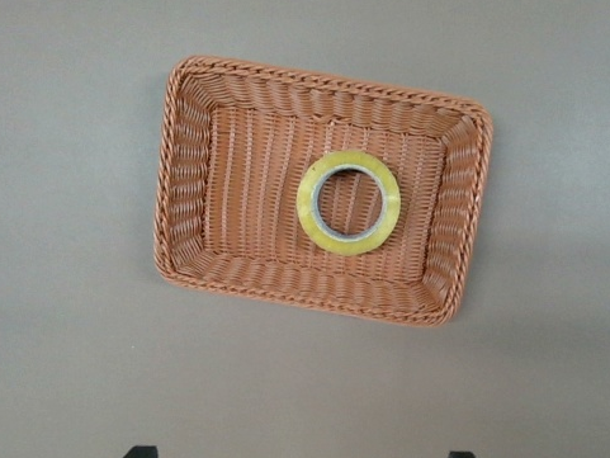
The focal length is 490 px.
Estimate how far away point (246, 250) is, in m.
0.60
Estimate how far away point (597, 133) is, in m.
0.56
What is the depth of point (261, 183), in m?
0.58
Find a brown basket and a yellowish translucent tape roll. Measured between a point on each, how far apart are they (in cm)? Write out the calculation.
Brown basket: at (247, 124), depth: about 56.9 cm
Yellowish translucent tape roll: at (332, 163), depth: about 52.3 cm
Offset across the image: about 11.4 cm
Depth offset = 56.9 - 52.3 = 4.6 cm
Total distance = sqrt(offset across the image^2 + depth offset^2) = sqrt(11.4^2 + 4.6^2) = 12.3 cm
